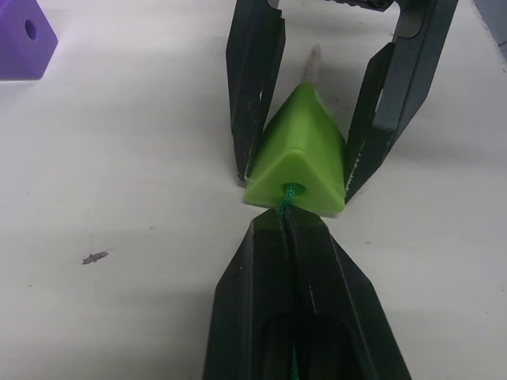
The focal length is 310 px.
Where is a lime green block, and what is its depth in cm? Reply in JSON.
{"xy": [302, 150], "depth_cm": 8.5}
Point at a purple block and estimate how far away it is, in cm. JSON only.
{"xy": [28, 41], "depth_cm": 13.2}
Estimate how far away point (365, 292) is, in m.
0.064
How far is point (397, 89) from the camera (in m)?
0.085
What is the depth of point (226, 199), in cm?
10.6
